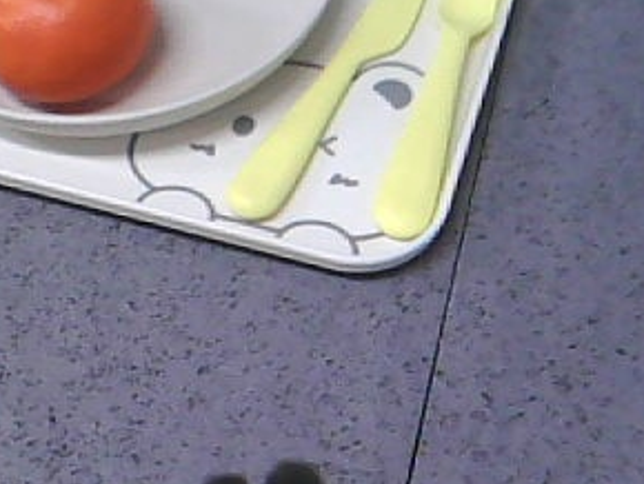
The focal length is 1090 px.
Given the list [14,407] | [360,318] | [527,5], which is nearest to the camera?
[14,407]

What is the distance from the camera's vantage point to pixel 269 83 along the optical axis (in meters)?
0.449

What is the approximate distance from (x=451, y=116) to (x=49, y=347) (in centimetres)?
17.6

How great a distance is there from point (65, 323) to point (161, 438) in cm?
5.8

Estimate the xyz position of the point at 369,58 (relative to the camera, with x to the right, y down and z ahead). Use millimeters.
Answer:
(19, -76, 454)

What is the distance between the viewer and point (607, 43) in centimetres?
47.0

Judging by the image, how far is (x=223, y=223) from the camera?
1.333 ft

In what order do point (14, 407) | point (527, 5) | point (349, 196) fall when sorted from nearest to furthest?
point (14, 407), point (349, 196), point (527, 5)

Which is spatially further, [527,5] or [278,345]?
[527,5]

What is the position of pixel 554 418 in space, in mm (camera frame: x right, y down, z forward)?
(76, 58, 366)

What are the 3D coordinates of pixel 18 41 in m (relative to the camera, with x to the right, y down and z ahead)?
(-0.112, -0.074, 0.399)

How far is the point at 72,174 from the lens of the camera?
0.419 meters

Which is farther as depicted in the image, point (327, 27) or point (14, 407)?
point (327, 27)

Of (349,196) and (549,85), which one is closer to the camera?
(349,196)

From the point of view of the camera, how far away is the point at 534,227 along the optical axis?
41.2 centimetres

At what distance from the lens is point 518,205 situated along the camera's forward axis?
1.372ft

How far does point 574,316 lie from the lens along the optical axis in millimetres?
389

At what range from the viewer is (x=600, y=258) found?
1.327ft

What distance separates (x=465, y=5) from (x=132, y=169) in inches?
6.25

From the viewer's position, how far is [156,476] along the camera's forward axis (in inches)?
13.76

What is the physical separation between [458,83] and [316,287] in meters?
0.106

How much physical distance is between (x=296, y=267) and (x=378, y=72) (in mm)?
100

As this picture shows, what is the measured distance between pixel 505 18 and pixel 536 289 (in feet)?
0.406
